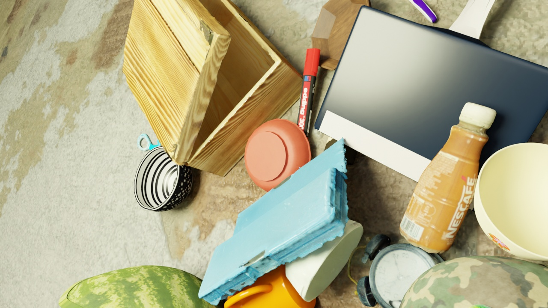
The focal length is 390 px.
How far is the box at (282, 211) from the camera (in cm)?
51.5
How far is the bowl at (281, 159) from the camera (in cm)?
61.5
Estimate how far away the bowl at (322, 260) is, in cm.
49.8
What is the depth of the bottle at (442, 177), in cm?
43.7
